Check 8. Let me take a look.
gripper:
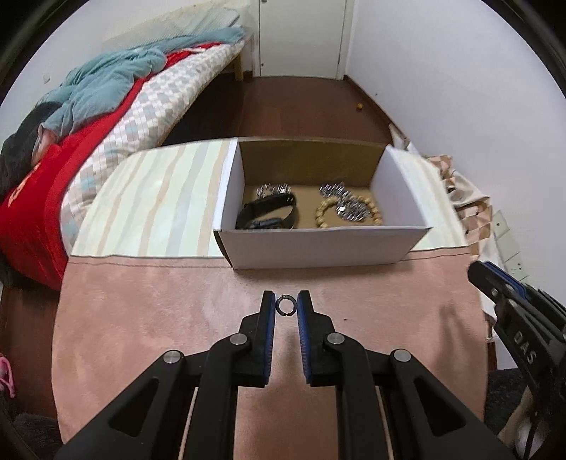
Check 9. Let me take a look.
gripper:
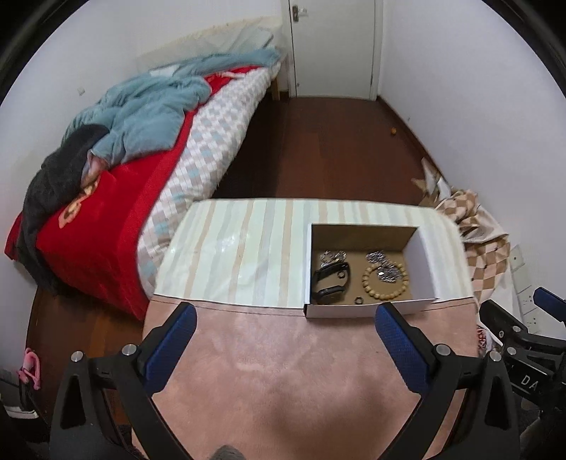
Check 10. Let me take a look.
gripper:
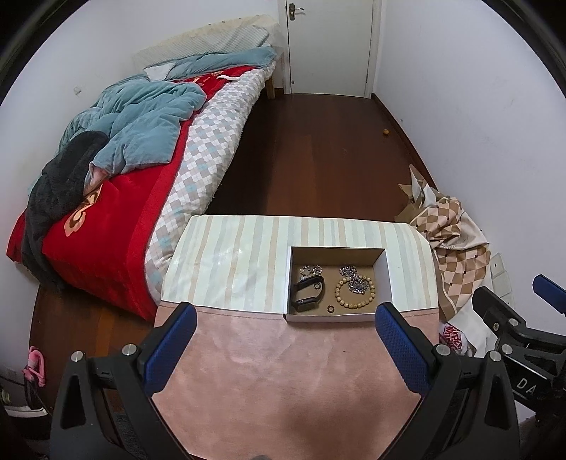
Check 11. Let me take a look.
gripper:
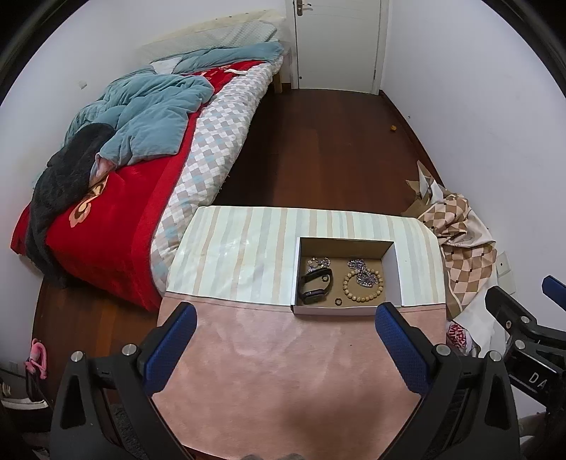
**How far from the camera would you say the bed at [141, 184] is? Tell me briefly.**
Roughly 49.9 centimeters from the viewpoint.

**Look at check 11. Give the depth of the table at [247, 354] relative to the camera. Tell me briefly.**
Somewhere near 33.6 centimeters.

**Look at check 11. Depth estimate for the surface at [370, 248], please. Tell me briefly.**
About 37.8 centimeters from the camera.

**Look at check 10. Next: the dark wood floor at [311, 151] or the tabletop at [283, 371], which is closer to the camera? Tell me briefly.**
The tabletop is closer.

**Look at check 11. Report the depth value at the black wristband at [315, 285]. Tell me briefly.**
Depth: 39.4 centimeters.

